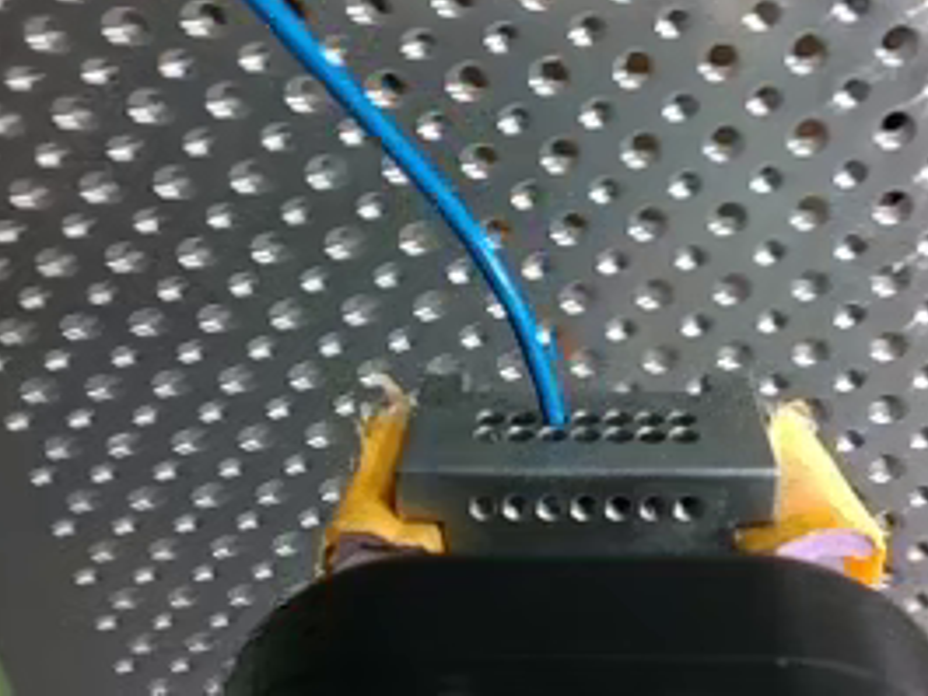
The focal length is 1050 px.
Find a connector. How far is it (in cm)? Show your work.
Location: (586, 463)
Endpoints: (397, 466), (775, 466)
Size in pixels = 775 - 397 = 378 px
True size ~ 4.3 cm
Distance = focal length * true size / size in pixels = 1050 * 4.3 / 378 = 11.9 cm
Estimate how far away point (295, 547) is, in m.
0.331
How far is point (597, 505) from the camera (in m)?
0.120
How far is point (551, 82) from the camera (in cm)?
25.6
